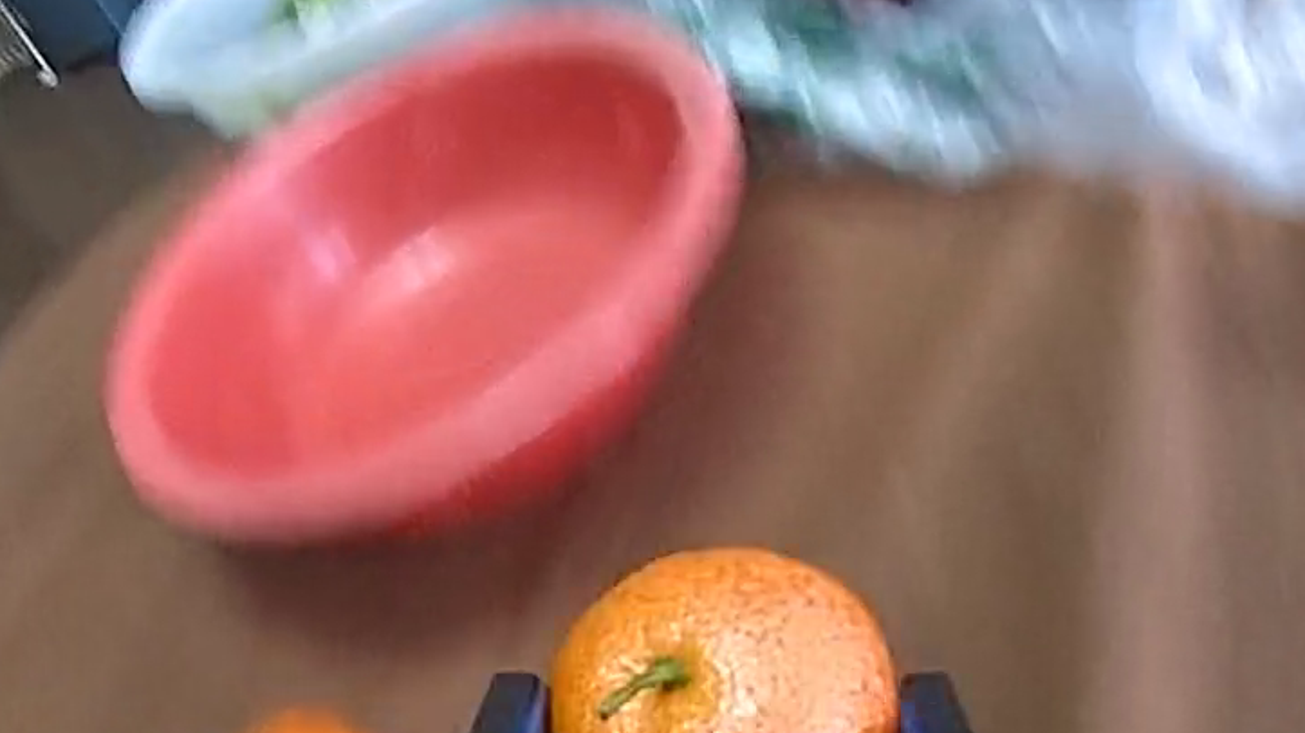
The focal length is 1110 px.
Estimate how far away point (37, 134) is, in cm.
212.6
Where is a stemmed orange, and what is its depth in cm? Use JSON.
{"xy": [724, 721], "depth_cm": 10.7}
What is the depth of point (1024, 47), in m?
0.292
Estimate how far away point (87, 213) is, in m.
1.718
